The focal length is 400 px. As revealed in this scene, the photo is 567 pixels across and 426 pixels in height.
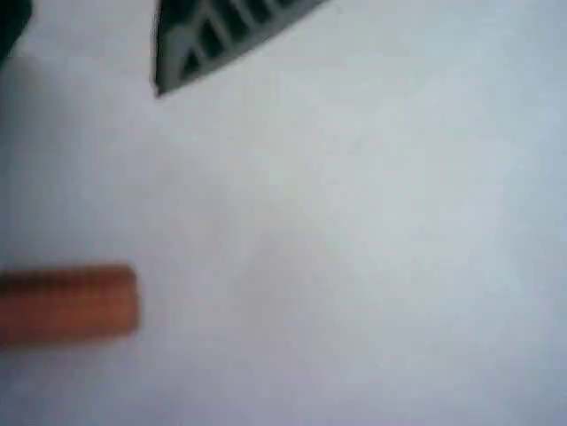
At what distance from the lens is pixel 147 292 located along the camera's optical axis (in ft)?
0.564

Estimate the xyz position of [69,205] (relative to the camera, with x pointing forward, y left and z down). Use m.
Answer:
(0.158, 0.081, 0.000)

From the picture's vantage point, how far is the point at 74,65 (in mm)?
137

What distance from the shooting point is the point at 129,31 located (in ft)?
0.434

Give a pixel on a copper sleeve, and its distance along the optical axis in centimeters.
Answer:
(66, 303), 15.7 centimeters

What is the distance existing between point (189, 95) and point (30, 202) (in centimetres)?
7.8

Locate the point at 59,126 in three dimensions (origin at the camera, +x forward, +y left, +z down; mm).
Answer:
(146, 79, -29)

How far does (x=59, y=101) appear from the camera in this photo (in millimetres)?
142

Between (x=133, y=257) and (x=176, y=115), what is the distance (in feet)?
0.205

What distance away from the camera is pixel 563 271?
158 mm

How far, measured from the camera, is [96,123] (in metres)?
0.145

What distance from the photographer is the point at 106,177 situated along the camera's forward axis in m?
0.152

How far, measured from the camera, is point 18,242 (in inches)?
6.50

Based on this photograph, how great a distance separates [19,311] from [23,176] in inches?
2.06
